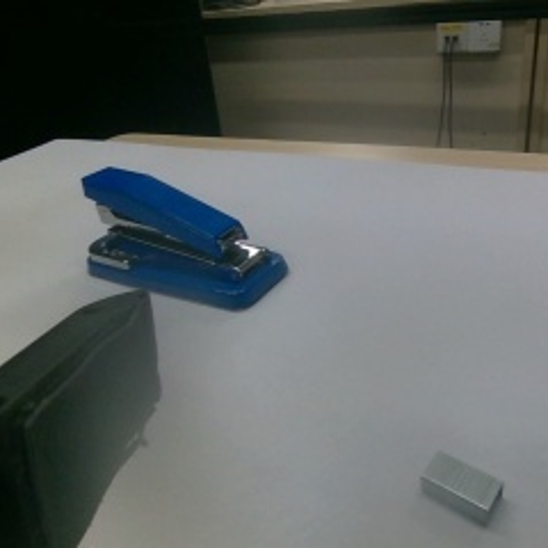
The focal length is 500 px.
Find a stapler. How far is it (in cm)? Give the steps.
Pixel: (176, 250)
Edge pixels: (168, 292), (192, 197)
Apparent size = √((192 - 168)² + (292 - 197)²) = 98 px
True size ≈ 5.7 cm
Depth = focal length · true size / apparent size = 500 · 5.7 / 98 = 29.1 cm
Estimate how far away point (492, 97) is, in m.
1.417
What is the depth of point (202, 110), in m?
1.338
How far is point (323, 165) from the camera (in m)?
0.447
